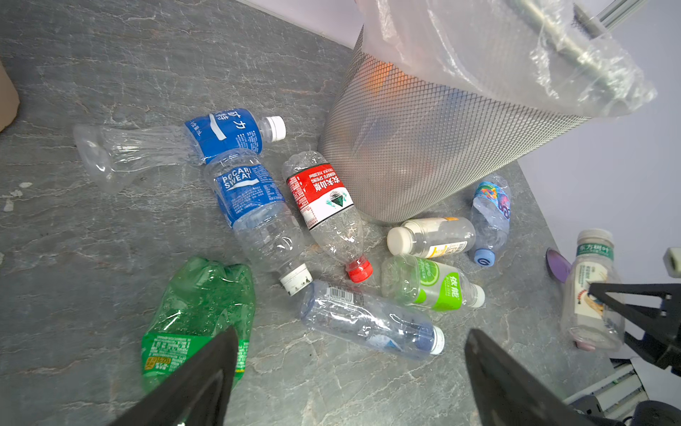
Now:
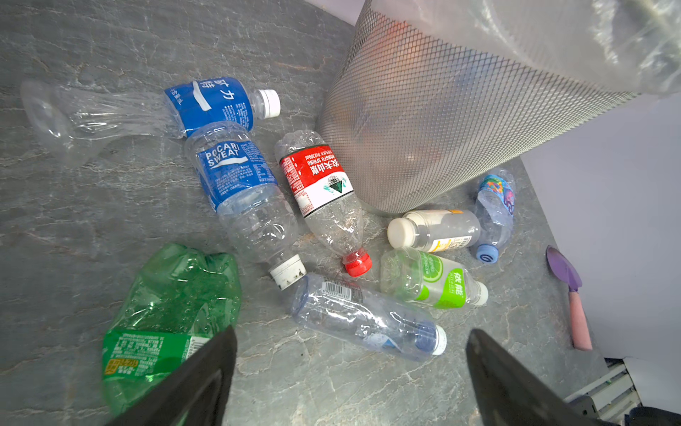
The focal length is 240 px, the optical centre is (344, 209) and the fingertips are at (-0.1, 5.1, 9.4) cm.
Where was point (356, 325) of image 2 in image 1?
[358, 326]
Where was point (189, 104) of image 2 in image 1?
[207, 135]
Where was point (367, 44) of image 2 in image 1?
[359, 78]
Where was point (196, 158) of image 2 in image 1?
[214, 182]
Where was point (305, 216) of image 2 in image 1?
[310, 228]
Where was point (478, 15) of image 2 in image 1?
[445, 63]
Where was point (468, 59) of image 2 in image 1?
[444, 93]
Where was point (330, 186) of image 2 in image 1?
[331, 201]
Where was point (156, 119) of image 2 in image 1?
[180, 150]
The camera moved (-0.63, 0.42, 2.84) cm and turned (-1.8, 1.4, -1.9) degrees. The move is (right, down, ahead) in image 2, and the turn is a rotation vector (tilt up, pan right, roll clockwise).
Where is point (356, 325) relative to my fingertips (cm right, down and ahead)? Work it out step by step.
In image 1: (358, 326)
Lens distortion: small
With the camera's turn undone = (358, 326) rotated by (1.8, -1.4, 1.9) degrees = (348, 317)
Shift in x = 348 − 356 = -8 px, too small to triangulate
Depth by eye ≈ 23.0 cm
Right of the camera ≈ 1.2 cm
Down from the camera ≈ 10.3 cm
From the fingertips = (right, down, depth) − fingertips = (1.2, 10.3, 23.0) − (-0.1, 5.1, 9.4) = (1.3, 5.2, 13.6) cm
Between the fingers? no
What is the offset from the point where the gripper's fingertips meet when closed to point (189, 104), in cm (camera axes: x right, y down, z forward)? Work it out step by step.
In image 1: (207, 135)
Lens distortion: small, but non-square pixels can throw off triangulation
Depth by eye ≈ 23.1 cm
Right of the camera ≈ -15.0 cm
Down from the camera ≈ -9.5 cm
From the fingertips = (right, down, depth) − fingertips = (-15.0, -9.5, 23.1) − (-0.1, 5.1, 9.4) = (-14.9, -14.6, 13.7) cm
Between the fingers? no
